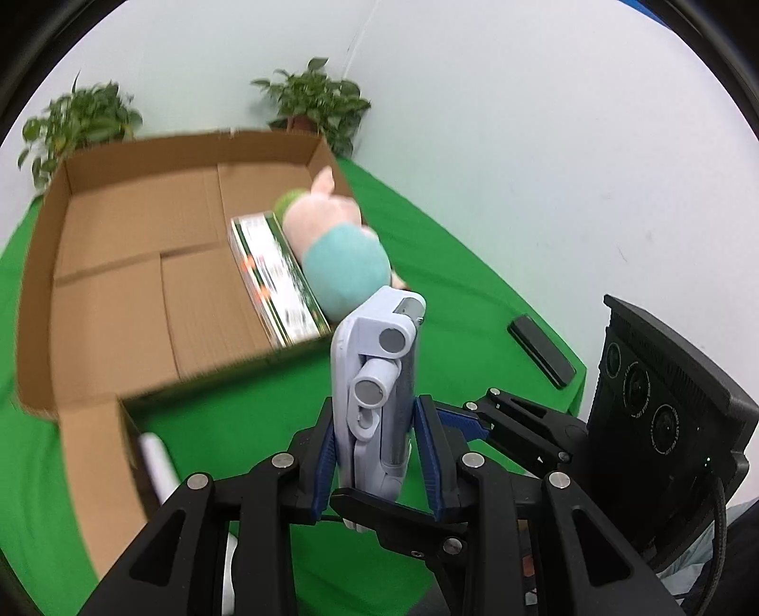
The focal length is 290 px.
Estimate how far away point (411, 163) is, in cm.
81.8
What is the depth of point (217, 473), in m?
0.216
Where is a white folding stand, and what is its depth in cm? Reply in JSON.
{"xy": [374, 379], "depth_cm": 8.5}
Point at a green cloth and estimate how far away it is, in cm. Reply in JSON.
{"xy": [427, 247], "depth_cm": 67.1}
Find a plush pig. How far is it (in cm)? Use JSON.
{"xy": [342, 247], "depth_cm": 28.7}
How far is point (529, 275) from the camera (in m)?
0.642
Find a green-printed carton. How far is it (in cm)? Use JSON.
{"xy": [275, 280], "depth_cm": 30.0}
